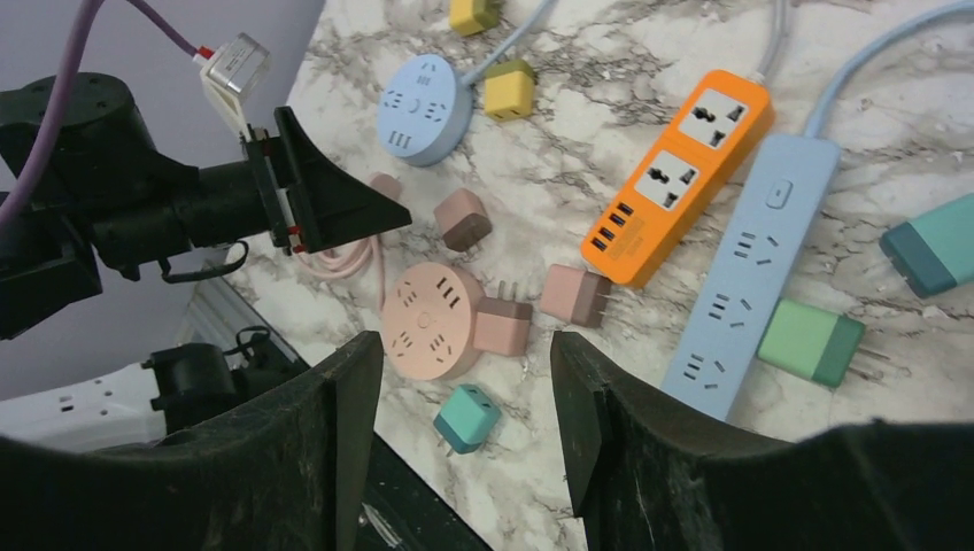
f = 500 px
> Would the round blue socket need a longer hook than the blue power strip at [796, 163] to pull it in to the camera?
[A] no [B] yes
B
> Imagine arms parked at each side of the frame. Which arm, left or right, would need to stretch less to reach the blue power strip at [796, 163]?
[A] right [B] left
A
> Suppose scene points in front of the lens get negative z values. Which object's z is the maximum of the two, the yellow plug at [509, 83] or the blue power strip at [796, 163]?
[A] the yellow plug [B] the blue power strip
B
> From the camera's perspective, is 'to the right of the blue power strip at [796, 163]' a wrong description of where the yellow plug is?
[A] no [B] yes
B
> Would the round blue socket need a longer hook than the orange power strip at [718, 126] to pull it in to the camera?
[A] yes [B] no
A
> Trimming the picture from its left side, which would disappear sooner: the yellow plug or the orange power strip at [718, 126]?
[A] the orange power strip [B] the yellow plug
B
